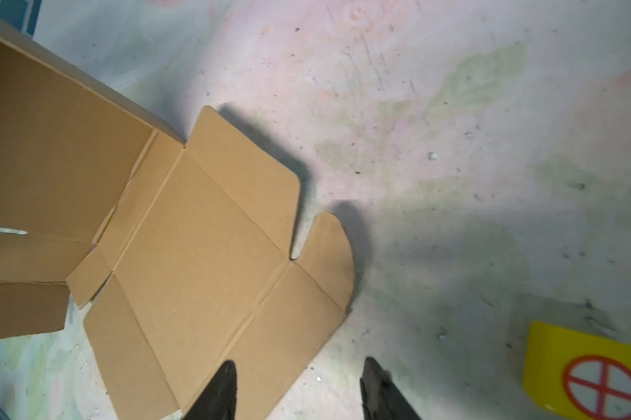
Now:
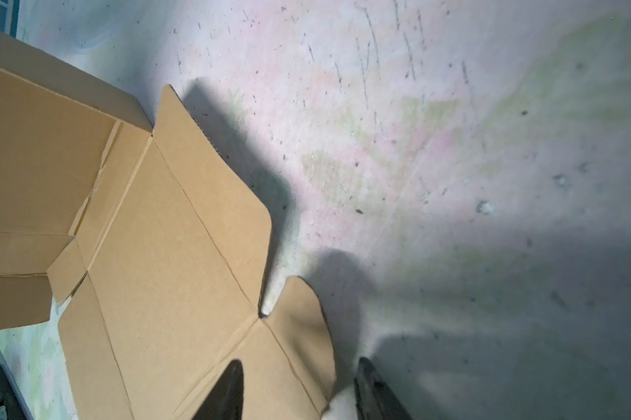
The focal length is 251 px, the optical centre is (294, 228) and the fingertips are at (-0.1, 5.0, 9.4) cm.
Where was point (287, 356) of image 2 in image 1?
[315, 280]
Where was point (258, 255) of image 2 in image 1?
[289, 211]
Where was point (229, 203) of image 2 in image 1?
[263, 179]
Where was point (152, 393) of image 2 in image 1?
[190, 356]
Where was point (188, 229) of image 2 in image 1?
[222, 211]
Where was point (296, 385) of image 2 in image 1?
[324, 299]
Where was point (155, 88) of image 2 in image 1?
[186, 113]
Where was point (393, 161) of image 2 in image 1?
[376, 138]
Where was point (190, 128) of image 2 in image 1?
[227, 130]
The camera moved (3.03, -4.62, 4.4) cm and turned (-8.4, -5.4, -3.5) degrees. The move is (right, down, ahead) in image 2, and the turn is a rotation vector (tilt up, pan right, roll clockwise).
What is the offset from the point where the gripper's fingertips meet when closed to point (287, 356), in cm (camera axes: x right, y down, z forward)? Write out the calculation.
Match in image 1: (315, 280)
Lens distortion: small
Without the rotation = (315, 280) rotated by (8.4, 5.4, 3.5) degrees = (336, 245)
Parallax in y = 245 - 356 = -111 px
Pixels from centre = 245 - 228 = 17 px
Depth = (focal length * move down - pixels from centre * move ahead) / parallax = (251 * (-4.62) - 17 * 4.4) / (-111) = (-1159.62 - 74.8) / (-111) = -1234.42 / (-111) = 11.1 cm
Right of the camera ≈ -0.3 cm
Down from the camera ≈ 5.3 cm
Offset = (right, down, depth) - fingertips = (-0.3, 5.3, 11.1) - (-0.1, 5.0, 9.4) = (-0.2, 0.3, 1.7) cm
If I closed now, would that point be between the fingertips? maybe
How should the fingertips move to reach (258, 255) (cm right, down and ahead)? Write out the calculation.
Match in image 1: (289, 211)
Lens distortion: small
Without the rotation = (289, 211) rotated by (8.4, 5.4, 3.5) degrees = (315, 174)
Parallax in y = 174 - 255 = -81 px
Pixels from centre = 174 - 228 = -54 px
Depth = (focal length * move down - pixels from centre * move ahead) / parallax = (251 * (-4.62) - (-54) * 4.4) / (-81) = (-1159.62 - (-237.6)) / (-81) = -922.02 / (-81) = 11.4 cm
Right of the camera = (x - centre x) * depth / focal length = (258 - 294) * 11.4 / 251 = -1.6 cm
Down from the camera = (y - centre y) * depth / focal length = (255 - 228) * 11.4 / 251 = 1.2 cm
Offset = (right, down, depth) - fingertips = (-1.6, 1.2, 11.4) - (-0.1, 5.0, 9.4) = (-1.5, -3.8, 2.0) cm
If I closed now, would that point be between the fingertips? no
